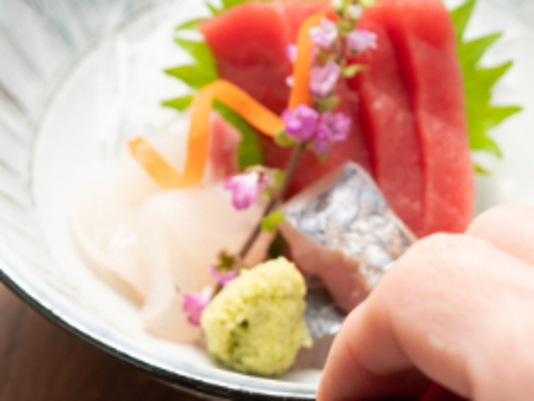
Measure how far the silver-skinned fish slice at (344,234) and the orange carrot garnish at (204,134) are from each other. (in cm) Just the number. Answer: 5
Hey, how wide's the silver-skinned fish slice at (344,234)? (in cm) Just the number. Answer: 3
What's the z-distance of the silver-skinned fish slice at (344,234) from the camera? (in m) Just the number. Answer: 0.36
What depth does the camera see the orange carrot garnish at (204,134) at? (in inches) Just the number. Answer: 15
